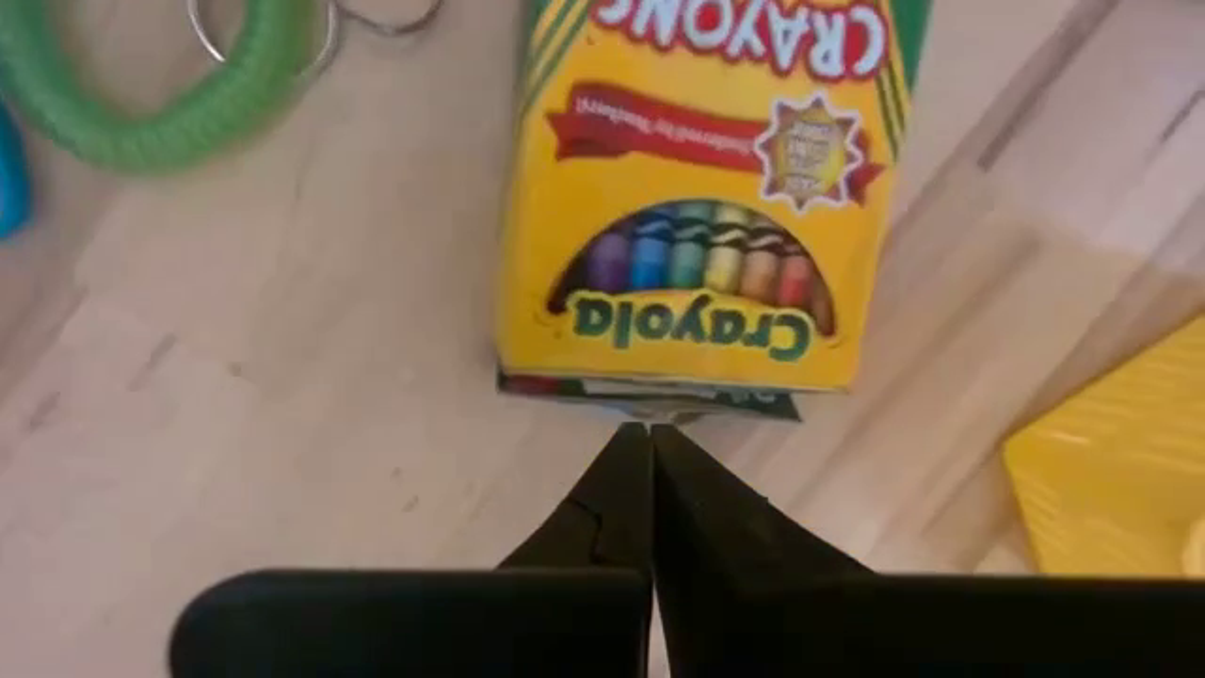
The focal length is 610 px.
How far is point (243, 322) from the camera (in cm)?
12.2
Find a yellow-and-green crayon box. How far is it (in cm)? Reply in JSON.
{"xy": [688, 189], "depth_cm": 10.8}
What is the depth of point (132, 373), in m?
0.119
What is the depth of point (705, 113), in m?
0.105
